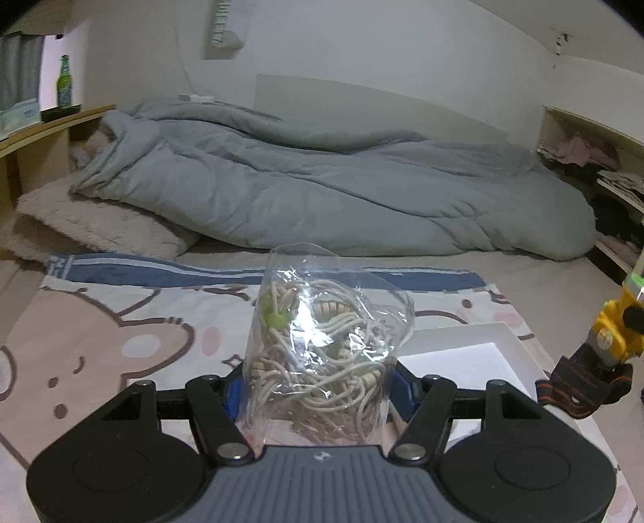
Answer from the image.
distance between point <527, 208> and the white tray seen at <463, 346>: 0.719 metres
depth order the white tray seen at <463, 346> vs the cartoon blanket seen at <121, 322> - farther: the white tray
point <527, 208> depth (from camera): 0.849 metres
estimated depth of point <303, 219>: 0.661 metres
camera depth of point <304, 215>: 0.664 metres
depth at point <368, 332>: 0.141 metres
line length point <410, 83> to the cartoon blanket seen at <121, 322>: 1.269 metres
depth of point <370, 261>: 0.706 metres
